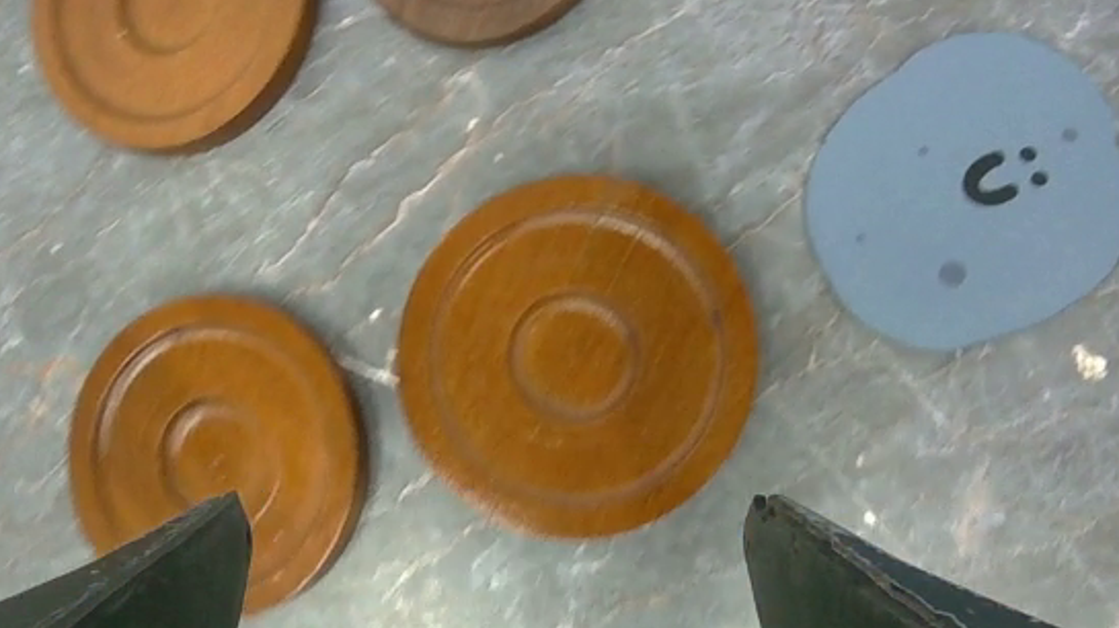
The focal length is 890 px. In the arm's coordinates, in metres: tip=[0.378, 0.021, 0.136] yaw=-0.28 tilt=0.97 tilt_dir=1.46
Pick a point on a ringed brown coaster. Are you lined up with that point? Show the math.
Ringed brown coaster: at (575, 337)
Spot straight below the gripper: (596, 494)
Error right in the image: about -0.006 m
Error up in the image: about 0.047 m
Image right, in the arm's axes = (cos(yaw), sin(yaw)) = (cos(-0.28), sin(-0.28)) = (0.961, -0.276)
Image up, in the arm's axes = (-sin(yaw), cos(yaw)) = (0.276, 0.961)
Move = error right * image right + error up * image up = -0.006 * (0.961, -0.276) + 0.047 * (0.276, 0.961) = (0.007, 0.047) m
New position = tip + move = (0.378, 0.021) + (0.007, 0.047) = (0.385, 0.068) m
Length of the move = sqrt(0.007^2 + 0.047^2) = 0.048 m
Lined up (within 0.02 m)? 0.048 >= 0.02, so no
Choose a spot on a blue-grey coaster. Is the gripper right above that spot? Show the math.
Blue-grey coaster: at (970, 204)
Spot straight below the gripper: (596, 494)
Error right in the image: about 0.105 m
Error up in the image: about 0.080 m
Image right, in the arm's axes = (cos(yaw), sin(yaw)) = (cos(-0.28), sin(-0.28)) = (0.961, -0.276)
Image up, in the arm's axes = (-sin(yaw), cos(yaw)) = (0.276, 0.961)
Move = error right * image right + error up * image up = 0.105 * (0.961, -0.276) + 0.080 * (0.276, 0.961) = (0.123, 0.048) m
New position = tip + move = (0.378, 0.021) + (0.123, 0.048) = (0.501, 0.069) m
Length of the move = sqrt(0.123^2 + 0.048^2) = 0.132 m
Lined up (within 0.02 m)? 0.132 >= 0.02, so no
